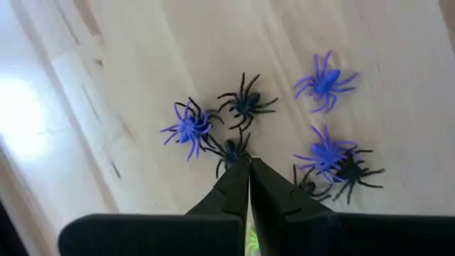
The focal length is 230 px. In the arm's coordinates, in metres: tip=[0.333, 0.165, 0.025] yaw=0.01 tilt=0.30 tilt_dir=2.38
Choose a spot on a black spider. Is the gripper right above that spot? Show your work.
Black spider: pixel (229, 151)
Going straight down, the gripper lands at: (257, 154)
Gap right in the image ≈ -0.017 m
Gap up in the image ≈ 0.001 m
Image right, in the arm's axes = (cos(yaw), sin(yaw)) = (cos(0.01), sin(0.01)) = (1.000, 0.010)
Image up, in the arm's axes = (-sin(yaw), cos(yaw)) = (-0.010, 1.000)
Move = gap right · image right + gap up · image up = -0.017 · (1.000, 0.010) + 0.001 · (-0.010, 1.000) = (-0.017, 0.001) m
Goal = tip + move = (0.333, 0.165) + (-0.017, 0.001) = (0.316, 0.166) m
Length of the move = √((-0.017)² + 0.001²) = 0.017 m
Lined up (within 0.02 m)? 0.017 < 0.02, so yes
